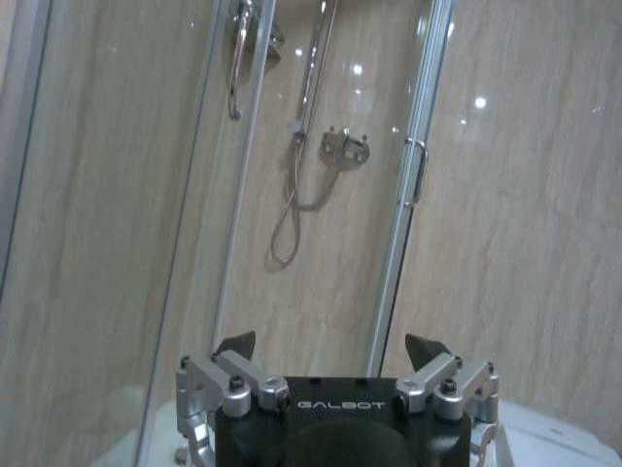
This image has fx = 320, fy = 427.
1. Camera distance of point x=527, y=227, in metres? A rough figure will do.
1.3 m
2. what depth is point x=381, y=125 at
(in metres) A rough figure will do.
1.4 m
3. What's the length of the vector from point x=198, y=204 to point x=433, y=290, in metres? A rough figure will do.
1.1 m
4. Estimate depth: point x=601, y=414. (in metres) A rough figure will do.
1.3 m
